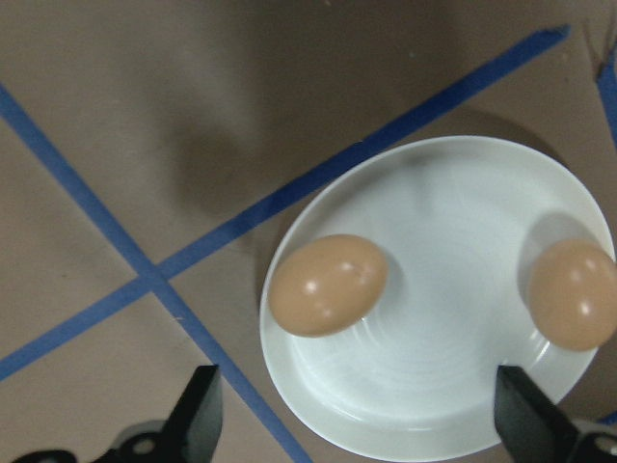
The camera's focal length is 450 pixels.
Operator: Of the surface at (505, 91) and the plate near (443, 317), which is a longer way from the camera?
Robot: The plate near (443, 317) lies farther out.
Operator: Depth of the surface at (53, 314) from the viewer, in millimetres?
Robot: The camera is 224 millimeters from the surface at (53, 314).
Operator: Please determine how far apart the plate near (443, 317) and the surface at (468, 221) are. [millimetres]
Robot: That's roughly 56 millimeters.
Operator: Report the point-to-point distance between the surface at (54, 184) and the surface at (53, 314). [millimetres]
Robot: It's about 69 millimeters.
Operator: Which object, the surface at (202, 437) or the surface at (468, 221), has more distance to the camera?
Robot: The more distant is the surface at (468, 221).
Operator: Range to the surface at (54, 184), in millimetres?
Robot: Close to 200 millimeters.
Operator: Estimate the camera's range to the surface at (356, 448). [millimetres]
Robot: It's roughly 254 millimeters from the lens.
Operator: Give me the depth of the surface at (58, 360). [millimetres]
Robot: 233 millimeters.
